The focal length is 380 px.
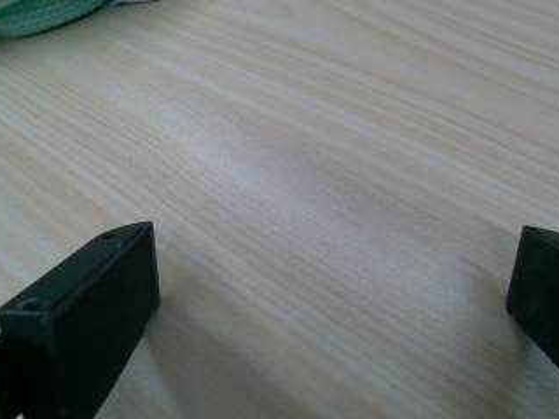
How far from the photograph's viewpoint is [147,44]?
14.6 cm

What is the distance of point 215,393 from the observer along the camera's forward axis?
0.09m

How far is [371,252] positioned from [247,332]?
40mm

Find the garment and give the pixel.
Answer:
(4,16)

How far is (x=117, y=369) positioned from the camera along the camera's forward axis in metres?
0.07

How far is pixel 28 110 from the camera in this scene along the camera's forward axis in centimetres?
13.3

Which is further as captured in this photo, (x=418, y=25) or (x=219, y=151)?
(x=418, y=25)

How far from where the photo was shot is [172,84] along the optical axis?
0.14 m

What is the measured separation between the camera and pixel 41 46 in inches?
5.82

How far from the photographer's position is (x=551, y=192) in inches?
4.35

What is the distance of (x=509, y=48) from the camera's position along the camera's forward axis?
5.49 inches

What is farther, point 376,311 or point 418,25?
point 418,25

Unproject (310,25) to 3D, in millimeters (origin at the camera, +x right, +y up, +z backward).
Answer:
(12, 72, -148)

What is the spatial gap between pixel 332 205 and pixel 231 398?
0.06m

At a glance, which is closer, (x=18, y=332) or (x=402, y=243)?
(x=18, y=332)

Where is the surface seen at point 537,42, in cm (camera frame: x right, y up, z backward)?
(9.9, 6.4, -14.0)

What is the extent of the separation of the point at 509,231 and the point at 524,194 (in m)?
0.01
